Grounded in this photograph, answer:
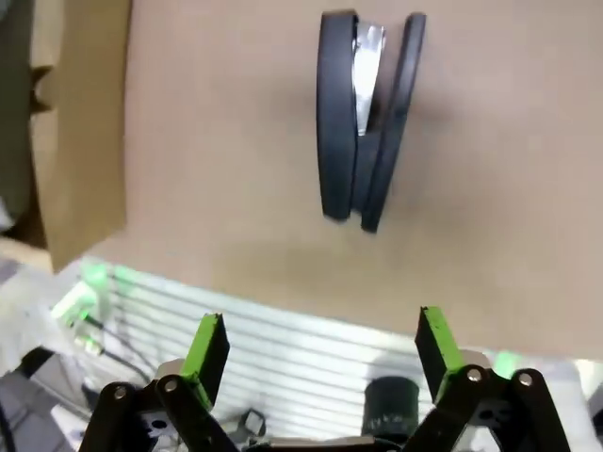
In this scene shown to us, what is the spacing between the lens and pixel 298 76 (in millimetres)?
191

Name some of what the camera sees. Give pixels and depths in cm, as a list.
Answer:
- black stapler (363, 122): 17.2 cm
- table (217, 217): 24.0 cm

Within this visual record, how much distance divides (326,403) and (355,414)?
51 millimetres

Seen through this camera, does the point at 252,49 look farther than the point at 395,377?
No

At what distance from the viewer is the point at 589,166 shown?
0.542 feet

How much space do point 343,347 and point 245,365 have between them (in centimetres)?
15.7

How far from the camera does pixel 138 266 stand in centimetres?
27.6

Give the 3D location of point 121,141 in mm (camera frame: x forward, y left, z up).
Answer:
(230, 137, 69)

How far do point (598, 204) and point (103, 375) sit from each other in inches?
32.17

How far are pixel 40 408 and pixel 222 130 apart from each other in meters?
3.195

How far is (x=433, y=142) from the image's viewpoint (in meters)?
0.188

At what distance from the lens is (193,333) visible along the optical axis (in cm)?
48.7

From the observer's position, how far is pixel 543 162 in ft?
0.572

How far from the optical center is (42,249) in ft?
0.622

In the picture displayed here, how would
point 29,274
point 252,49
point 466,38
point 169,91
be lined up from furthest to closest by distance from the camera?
point 29,274 > point 169,91 > point 252,49 > point 466,38

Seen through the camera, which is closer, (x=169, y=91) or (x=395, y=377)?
(x=169, y=91)

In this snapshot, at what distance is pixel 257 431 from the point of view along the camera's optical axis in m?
0.512

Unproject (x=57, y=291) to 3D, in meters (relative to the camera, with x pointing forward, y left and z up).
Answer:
(0.437, 0.382, -0.092)
